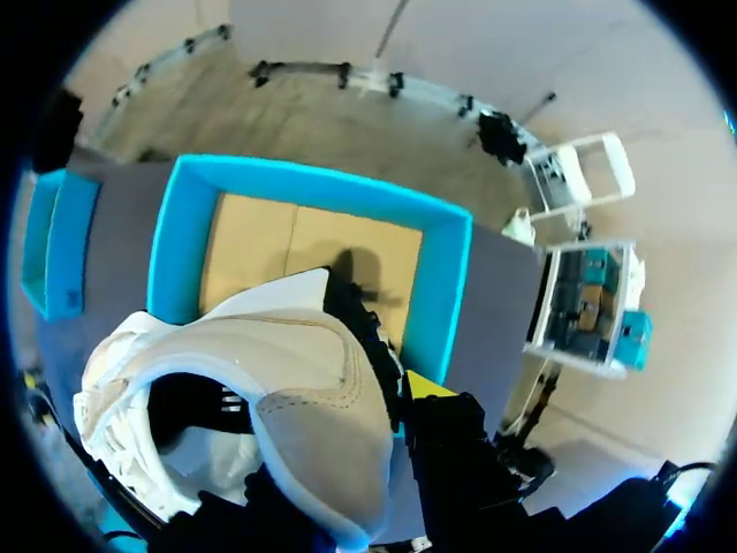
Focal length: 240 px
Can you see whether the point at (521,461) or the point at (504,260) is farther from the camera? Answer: point at (521,461)
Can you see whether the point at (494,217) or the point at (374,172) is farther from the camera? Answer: point at (494,217)
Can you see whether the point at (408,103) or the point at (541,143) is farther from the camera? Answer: point at (541,143)
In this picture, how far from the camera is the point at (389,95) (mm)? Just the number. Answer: 1151
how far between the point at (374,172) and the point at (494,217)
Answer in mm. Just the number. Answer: 775
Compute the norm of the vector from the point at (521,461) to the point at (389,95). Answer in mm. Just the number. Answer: 2329
